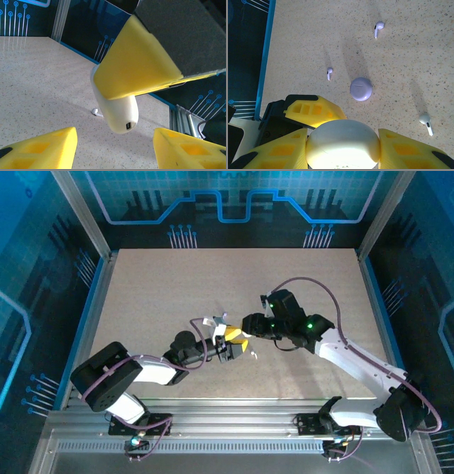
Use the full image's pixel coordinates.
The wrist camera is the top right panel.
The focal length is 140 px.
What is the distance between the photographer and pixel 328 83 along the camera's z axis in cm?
36.3

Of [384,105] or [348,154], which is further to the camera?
[384,105]

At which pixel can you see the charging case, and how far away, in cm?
[361,88], 28.0 cm

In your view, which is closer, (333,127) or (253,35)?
(333,127)

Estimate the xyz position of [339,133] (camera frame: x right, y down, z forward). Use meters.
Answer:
(-0.001, 0.027, 0.077)

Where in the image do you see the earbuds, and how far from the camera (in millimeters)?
[379, 28], 280 millimeters

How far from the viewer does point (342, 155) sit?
2.96 inches

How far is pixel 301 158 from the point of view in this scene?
7.3cm

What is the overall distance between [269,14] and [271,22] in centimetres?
5.3

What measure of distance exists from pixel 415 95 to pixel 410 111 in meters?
0.030

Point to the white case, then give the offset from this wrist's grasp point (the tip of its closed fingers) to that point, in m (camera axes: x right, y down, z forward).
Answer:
(342, 150), offset (-0.001, 0.000, -0.019)

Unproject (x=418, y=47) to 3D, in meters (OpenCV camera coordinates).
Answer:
(0.135, -0.068, 0.239)

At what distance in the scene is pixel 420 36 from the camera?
0.784 feet

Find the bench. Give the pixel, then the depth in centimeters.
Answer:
(405, 63), 25.1 centimeters

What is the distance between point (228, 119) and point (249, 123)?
2.9 cm

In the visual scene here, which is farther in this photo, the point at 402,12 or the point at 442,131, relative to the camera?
the point at 402,12

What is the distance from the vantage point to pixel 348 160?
76mm

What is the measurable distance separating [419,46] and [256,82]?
0.688m

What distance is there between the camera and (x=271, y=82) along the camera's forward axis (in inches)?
21.92

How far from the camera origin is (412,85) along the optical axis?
0.790 feet

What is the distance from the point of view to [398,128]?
250 mm
